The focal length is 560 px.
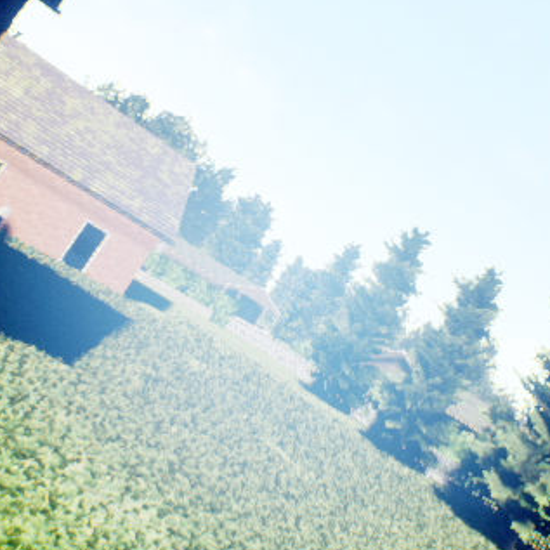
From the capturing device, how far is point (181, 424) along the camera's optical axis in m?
12.2

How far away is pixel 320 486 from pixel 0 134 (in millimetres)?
19185

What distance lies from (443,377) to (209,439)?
59.3 feet

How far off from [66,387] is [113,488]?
312 centimetres

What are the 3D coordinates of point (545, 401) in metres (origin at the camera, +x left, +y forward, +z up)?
(-10.61, 21.47, -4.86)

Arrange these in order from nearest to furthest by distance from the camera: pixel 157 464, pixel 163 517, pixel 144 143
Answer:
pixel 163 517
pixel 157 464
pixel 144 143

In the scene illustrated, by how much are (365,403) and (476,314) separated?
32.9 feet

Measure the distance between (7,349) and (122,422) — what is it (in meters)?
2.32

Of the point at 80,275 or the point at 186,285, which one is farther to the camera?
the point at 186,285

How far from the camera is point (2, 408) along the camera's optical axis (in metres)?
7.77

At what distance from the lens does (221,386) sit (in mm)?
18874

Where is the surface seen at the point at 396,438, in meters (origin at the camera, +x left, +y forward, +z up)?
(-6.43, 29.38, -8.35)

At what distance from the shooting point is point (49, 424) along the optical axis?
824 cm

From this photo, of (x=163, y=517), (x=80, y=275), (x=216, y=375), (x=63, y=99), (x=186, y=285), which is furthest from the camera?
(x=186, y=285)

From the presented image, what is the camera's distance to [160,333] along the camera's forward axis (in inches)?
840

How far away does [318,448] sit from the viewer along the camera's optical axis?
59.3 feet

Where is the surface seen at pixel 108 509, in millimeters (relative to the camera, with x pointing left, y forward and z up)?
(1918, 6929, -2700)

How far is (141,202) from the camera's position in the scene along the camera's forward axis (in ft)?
88.3

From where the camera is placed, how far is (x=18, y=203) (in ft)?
80.0

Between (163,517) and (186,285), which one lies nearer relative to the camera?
(163,517)

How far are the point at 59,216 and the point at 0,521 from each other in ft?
70.1

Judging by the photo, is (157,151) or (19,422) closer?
(19,422)

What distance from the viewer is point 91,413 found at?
9.66 m
